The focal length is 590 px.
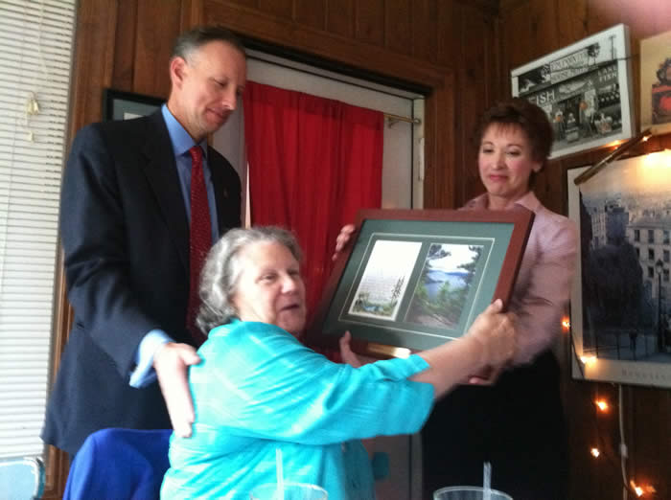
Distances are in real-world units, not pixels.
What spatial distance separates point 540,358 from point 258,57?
5.28 feet

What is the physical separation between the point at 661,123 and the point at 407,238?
1.47 m

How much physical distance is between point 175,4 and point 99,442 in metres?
1.64

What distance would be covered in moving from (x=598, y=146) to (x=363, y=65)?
1056 mm

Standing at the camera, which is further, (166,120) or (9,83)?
(9,83)

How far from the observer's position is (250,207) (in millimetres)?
2312

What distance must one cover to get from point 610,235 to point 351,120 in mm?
1190

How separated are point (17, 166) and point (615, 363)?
7.49 feet

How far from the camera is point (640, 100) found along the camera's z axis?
238cm

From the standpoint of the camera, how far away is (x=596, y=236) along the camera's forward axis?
244cm

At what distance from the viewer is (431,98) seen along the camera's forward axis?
283cm

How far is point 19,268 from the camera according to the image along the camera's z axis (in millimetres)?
1858

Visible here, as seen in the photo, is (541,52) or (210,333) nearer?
(210,333)

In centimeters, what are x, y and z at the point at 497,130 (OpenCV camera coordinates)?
(47, -35, 172)

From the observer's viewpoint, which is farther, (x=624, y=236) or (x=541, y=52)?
(x=541, y=52)

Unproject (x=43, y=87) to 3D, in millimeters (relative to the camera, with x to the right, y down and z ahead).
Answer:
(-956, -532, 1924)

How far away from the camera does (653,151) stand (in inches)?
90.4

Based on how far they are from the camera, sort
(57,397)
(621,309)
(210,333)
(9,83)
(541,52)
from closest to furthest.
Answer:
(210,333)
(57,397)
(9,83)
(621,309)
(541,52)

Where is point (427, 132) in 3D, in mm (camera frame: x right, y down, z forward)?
(440, -565, 2826)

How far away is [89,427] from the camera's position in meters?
1.35

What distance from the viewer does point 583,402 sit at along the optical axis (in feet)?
8.07

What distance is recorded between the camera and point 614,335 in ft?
7.67

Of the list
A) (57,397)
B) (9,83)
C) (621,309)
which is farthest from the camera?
(621,309)
